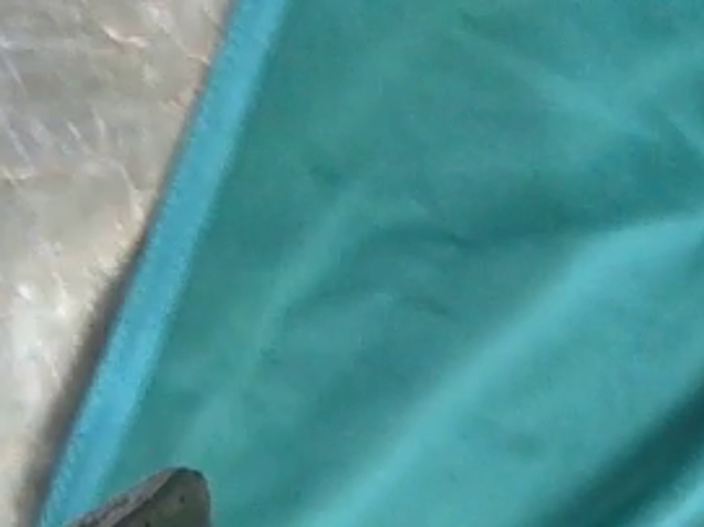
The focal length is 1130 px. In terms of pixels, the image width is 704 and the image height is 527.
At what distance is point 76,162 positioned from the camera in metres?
0.210

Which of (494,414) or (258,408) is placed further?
(494,414)

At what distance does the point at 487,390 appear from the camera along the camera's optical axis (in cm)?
26.1

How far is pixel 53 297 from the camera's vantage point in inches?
8.44

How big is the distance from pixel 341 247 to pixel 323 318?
0.015 meters

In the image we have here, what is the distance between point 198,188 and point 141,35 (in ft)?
0.097

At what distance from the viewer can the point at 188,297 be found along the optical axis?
0.225 meters

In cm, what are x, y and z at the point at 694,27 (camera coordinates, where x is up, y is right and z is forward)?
(5.5, 8.1, 25.9)

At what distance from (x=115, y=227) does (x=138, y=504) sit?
3.77 inches

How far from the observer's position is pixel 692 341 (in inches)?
11.25

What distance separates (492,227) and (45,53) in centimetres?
9.9

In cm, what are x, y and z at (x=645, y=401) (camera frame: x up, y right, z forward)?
(-3.6, 7.7, 28.3)

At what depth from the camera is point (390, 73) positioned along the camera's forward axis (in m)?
0.230

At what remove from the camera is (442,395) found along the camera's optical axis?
0.256 metres

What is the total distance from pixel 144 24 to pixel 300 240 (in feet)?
0.167

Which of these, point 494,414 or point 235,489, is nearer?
point 235,489

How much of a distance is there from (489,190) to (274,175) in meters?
0.050

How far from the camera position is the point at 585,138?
0.255 meters

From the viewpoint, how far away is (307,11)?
0.220 meters

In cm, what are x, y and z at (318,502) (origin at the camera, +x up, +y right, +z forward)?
(-5.3, -0.7, 24.9)
